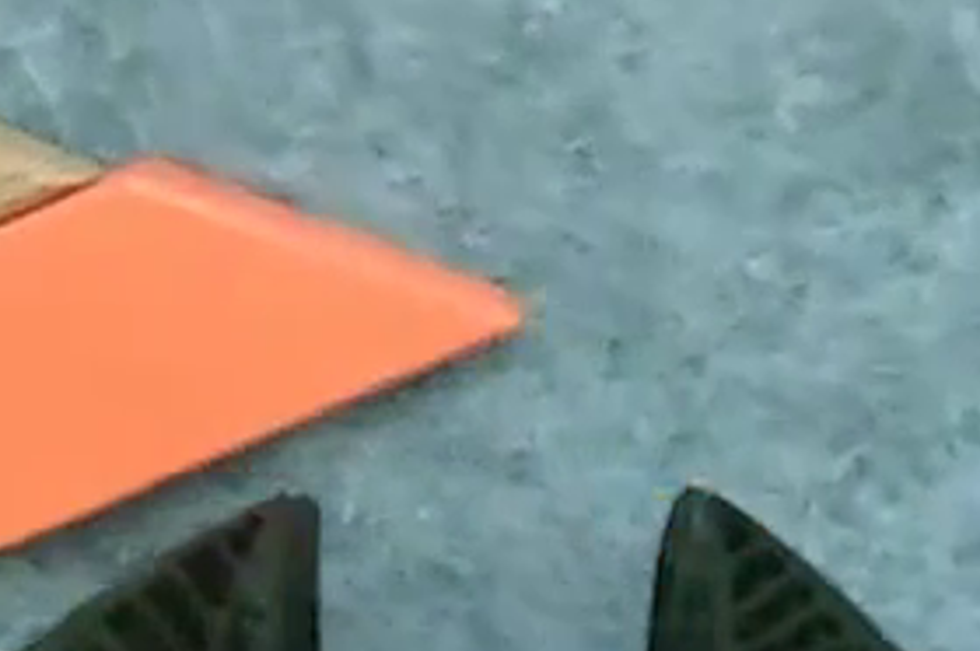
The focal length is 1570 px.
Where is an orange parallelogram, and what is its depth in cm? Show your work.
Location: (155, 320)
Edges: (10, 221), (128, 494)
Size in pixels = √((128 - 10)² + (494 - 221)²) = 297 px
Actual size ≈ 2.4 cm
Distance from the camera = focal length · actual size / size in pixels = 1570 · 2.4 / 297 = 12.7 cm
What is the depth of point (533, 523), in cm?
14.4
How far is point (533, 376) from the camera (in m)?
0.141
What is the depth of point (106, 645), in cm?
10.5
